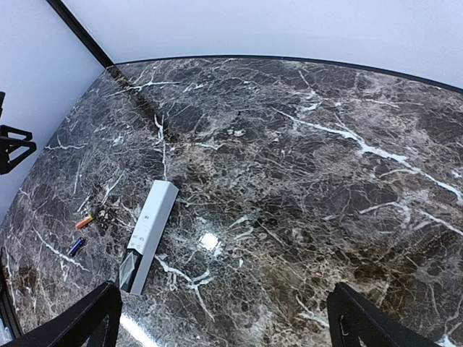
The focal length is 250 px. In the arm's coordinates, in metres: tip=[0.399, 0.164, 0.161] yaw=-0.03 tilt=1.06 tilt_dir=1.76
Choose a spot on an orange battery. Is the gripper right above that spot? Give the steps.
Orange battery: pixel (89, 218)
Going straight down, the gripper lands at: (283, 306)
Error right in the image: about -0.304 m
Error up in the image: about 0.131 m
Image right, in the arm's axes = (cos(yaw), sin(yaw)) = (cos(-0.03), sin(-0.03)) = (1.000, -0.030)
Image up, in the arm's axes = (-sin(yaw), cos(yaw)) = (0.030, 1.000)
Move = error right * image right + error up * image up = -0.304 * (1.000, -0.030) + 0.131 * (0.030, 1.000) = (-0.300, 0.140) m
Target = tip + move = (0.399, 0.164) + (-0.300, 0.140) = (0.099, 0.304) m
Length of the move = sqrt((-0.300)^2 + 0.140^2) = 0.331 m
Lined up (within 0.02 m)? 0.331 >= 0.02, so no
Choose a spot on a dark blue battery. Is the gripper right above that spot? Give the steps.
Dark blue battery: pixel (81, 241)
Going straight down, the gripper lands at: (283, 306)
Error right in the image: about -0.318 m
Error up in the image: about 0.092 m
Image right, in the arm's axes = (cos(yaw), sin(yaw)) = (cos(-0.03), sin(-0.03)) = (1.000, -0.030)
Image up, in the arm's axes = (-sin(yaw), cos(yaw)) = (0.030, 1.000)
Move = error right * image right + error up * image up = -0.318 * (1.000, -0.030) + 0.092 * (0.030, 1.000) = (-0.315, 0.102) m
Target = tip + move = (0.399, 0.164) + (-0.315, 0.102) = (0.084, 0.266) m
Length of the move = sqrt((-0.315)^2 + 0.102^2) = 0.331 m
Lined up (within 0.02 m)? 0.331 >= 0.02, so no
